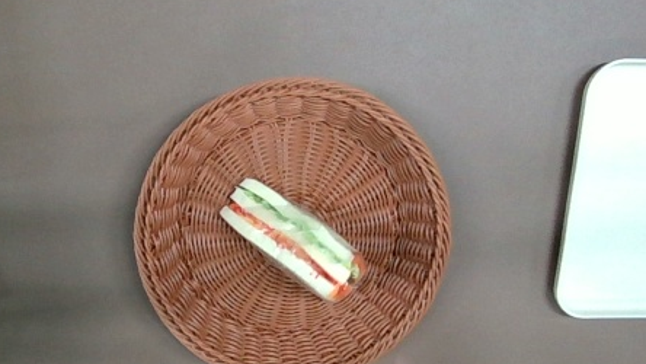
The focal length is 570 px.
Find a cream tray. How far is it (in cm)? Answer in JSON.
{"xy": [640, 188], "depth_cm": 57.2}
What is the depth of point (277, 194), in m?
0.52
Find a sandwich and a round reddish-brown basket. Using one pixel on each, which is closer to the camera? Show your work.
Sandwich: at (291, 239), depth ≈ 47.8 cm
Round reddish-brown basket: at (195, 305), depth ≈ 56.7 cm
Depths: 47.8 < 56.7
Closer: sandwich
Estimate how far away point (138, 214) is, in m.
0.51
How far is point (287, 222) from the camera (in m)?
0.49
